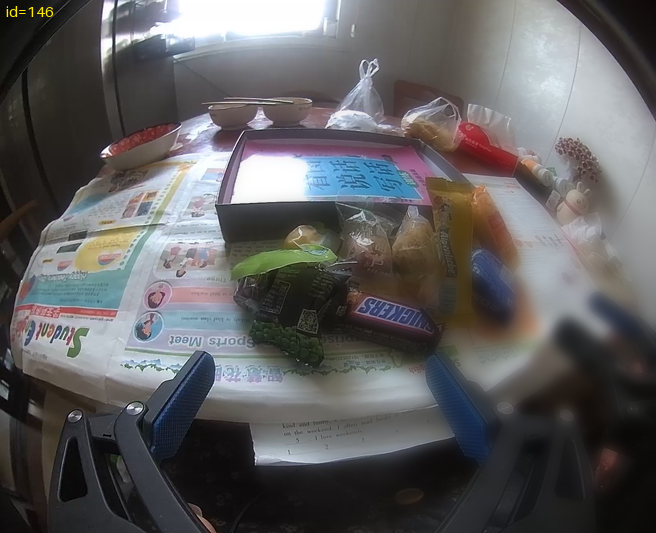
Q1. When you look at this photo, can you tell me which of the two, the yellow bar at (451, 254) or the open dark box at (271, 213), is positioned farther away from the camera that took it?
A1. The open dark box

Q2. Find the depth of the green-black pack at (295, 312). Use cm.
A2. About 14.7 centimeters

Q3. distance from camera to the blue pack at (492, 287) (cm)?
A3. About 17.5 centimeters

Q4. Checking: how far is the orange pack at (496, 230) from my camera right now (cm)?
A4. About 20.5 centimeters

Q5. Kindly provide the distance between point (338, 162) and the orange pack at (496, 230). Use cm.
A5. About 22.6 centimeters

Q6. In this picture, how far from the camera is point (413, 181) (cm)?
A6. About 31.8 centimeters

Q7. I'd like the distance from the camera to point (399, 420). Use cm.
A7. About 13.6 centimeters

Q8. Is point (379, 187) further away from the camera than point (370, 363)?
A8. Yes

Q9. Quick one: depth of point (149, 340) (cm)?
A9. About 14.7 centimeters

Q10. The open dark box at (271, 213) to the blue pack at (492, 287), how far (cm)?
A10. About 19.5 centimeters

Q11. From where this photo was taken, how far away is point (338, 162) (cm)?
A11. About 32.7 centimeters

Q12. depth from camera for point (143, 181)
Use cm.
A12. About 29.3 centimeters

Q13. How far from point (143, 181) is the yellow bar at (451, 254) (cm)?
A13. About 41.0 centimeters

